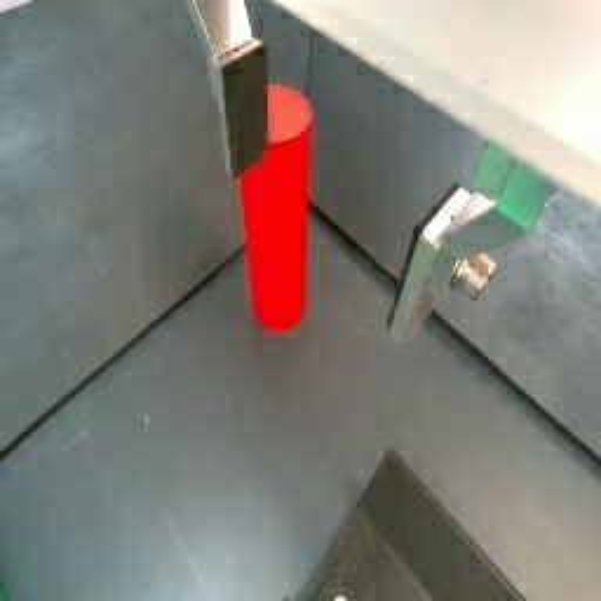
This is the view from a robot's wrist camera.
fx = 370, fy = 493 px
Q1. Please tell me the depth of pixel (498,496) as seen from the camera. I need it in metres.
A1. Roughly 0.272 m.

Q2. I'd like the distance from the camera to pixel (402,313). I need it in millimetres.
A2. Roughly 136 mm.

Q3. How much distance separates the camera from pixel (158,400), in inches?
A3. Roughly 12.0 in.

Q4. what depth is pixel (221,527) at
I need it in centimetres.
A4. Roughly 26.1 cm.

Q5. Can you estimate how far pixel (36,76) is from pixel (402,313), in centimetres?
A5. Roughly 31.0 cm.

